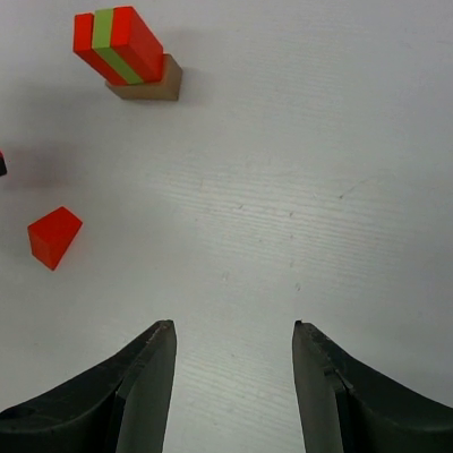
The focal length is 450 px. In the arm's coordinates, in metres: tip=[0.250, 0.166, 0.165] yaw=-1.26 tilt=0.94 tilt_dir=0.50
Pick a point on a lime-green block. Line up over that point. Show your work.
Lime-green block: at (103, 16)
Going straight down, the gripper lands at: (296, 312)
Gap right in the picture ~ -0.106 m
Gap up in the picture ~ 0.184 m
Picture right, in the arm's axes = (cos(yaw), sin(yaw)) = (cos(-1.26), sin(-1.26)) = (0.306, -0.952)
Picture up, in the arm's axes = (-sin(yaw), cos(yaw)) = (0.952, 0.306)
Move = gap right * picture right + gap up * picture up = -0.106 * (0.306, -0.952) + 0.184 * (0.952, 0.306) = (0.143, 0.157) m
Target = tip + move = (0.250, 0.166) + (0.143, 0.157) = (0.393, 0.323) m
Distance to move = sqrt(0.143**2 + 0.157**2) = 0.212 m
Already lined up (within 0.02 m)? 0.212 >= 0.02, so no
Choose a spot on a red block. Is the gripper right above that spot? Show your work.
Red block: at (52, 231)
Going straight down, the gripper lands at: (296, 312)
Gap right in the picture ~ -0.184 m
Gap up in the picture ~ 0.062 m
Picture right, in the arm's axes = (cos(yaw), sin(yaw)) = (cos(-1.26), sin(-1.26)) = (0.306, -0.952)
Picture up, in the arm's axes = (-sin(yaw), cos(yaw)) = (0.952, 0.306)
Move = gap right * picture right + gap up * picture up = -0.184 * (0.306, -0.952) + 0.062 * (0.952, 0.306) = (0.003, 0.194) m
Target = tip + move = (0.250, 0.166) + (0.003, 0.194) = (0.253, 0.360) m
Distance to move = sqrt(0.003**2 + 0.194**2) = 0.194 m
Lined up (within 0.02 m)? 0.194 >= 0.02, so no
